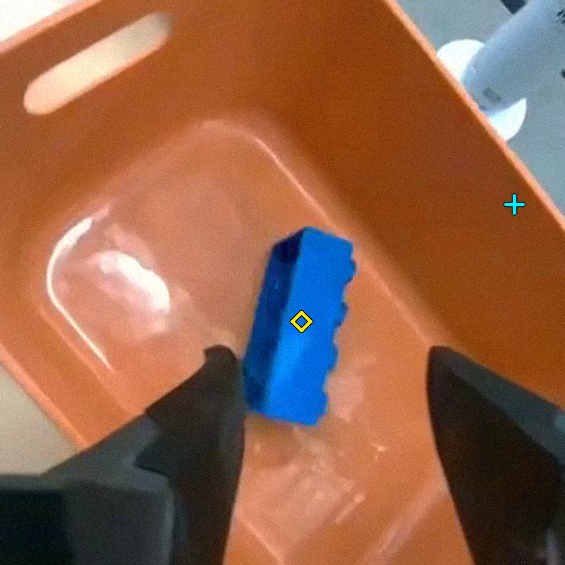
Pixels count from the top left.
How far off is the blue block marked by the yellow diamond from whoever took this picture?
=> Approx. 17.2cm
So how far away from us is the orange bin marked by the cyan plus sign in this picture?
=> Approx. 16.1cm
